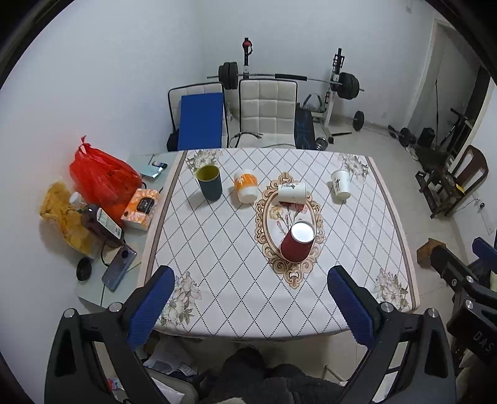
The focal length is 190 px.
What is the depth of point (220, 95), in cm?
110.4
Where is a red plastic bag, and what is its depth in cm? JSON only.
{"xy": [106, 181], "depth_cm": 51.3}
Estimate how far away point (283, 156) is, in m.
0.761
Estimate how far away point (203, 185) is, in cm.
57.2
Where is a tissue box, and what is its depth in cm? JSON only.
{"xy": [137, 216], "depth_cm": 54.7}
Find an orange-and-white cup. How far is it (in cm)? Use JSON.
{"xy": [245, 180], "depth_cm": 59.3}
